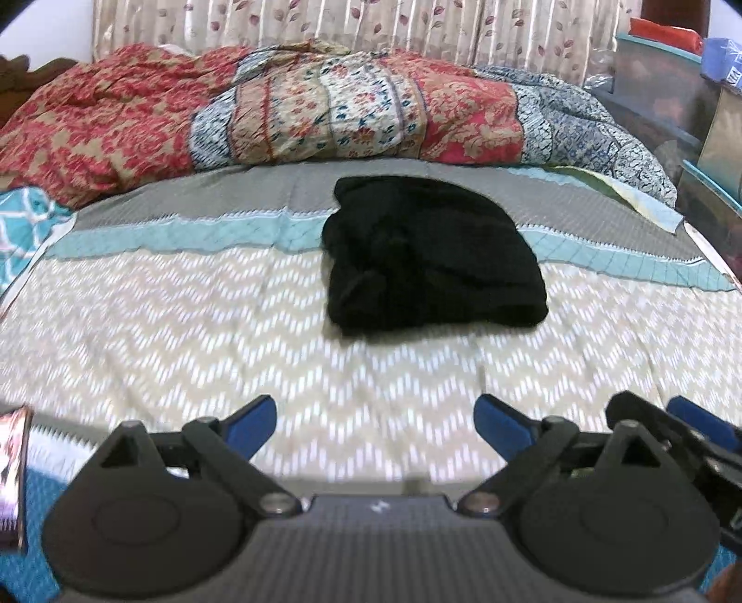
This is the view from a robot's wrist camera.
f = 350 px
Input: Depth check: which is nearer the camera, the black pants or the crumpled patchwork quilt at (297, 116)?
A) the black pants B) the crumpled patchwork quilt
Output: A
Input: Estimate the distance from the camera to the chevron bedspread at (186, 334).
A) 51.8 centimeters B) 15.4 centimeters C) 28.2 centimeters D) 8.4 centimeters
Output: C
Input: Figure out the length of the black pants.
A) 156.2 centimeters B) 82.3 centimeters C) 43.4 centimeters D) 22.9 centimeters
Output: D
